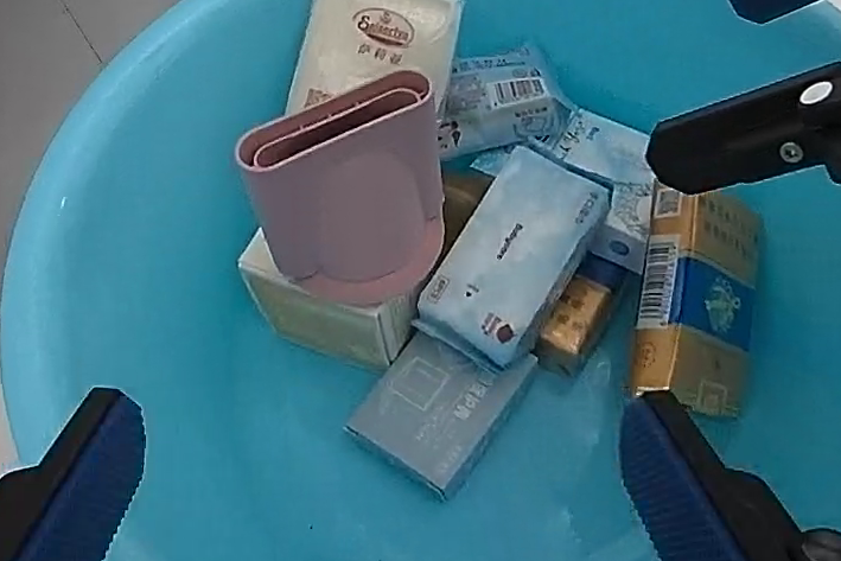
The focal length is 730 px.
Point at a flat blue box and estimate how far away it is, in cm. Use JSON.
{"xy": [438, 415], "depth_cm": 25.7}
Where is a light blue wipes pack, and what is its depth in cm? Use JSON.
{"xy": [509, 255], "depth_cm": 25.9}
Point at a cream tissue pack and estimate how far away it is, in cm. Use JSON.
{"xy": [378, 36], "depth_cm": 27.0}
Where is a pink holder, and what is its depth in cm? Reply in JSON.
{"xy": [349, 196], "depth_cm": 21.9}
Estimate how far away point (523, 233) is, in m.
0.260
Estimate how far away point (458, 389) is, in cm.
26.2
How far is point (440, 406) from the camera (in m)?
0.259
